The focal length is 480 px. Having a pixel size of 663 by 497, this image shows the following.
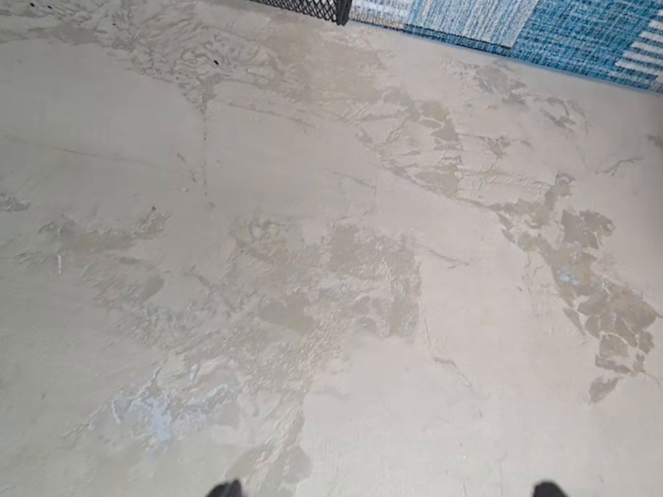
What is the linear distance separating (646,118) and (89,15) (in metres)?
0.572

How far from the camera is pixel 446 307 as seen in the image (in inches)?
14.13

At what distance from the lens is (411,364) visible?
1.099 feet

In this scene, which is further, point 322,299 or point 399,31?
point 399,31

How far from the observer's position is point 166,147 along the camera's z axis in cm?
37.2

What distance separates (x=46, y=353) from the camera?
0.975 feet

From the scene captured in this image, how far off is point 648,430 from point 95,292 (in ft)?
1.342

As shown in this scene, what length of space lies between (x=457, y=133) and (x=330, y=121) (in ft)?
0.402

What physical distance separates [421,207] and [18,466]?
0.300 meters

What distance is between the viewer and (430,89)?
0.457 metres

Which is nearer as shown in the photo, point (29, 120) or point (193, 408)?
point (193, 408)

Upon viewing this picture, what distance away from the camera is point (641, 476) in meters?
0.331

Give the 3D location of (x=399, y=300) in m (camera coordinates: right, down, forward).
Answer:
(0.052, 0.036, 0.354)

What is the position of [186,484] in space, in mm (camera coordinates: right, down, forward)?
(-79, 123, 281)

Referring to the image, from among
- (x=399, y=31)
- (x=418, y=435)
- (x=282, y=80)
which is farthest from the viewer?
(x=399, y=31)

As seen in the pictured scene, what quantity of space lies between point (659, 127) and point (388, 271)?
40.1 centimetres

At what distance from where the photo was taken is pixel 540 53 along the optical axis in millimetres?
533

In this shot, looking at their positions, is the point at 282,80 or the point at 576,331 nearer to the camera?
the point at 576,331

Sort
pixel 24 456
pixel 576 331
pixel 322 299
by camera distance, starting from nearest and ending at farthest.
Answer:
1. pixel 24 456
2. pixel 322 299
3. pixel 576 331

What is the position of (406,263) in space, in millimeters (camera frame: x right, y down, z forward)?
(60, 11, 369)

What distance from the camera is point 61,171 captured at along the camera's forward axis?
347 millimetres

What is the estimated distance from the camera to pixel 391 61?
46.1 cm

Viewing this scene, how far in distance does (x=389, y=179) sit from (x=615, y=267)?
0.733 feet
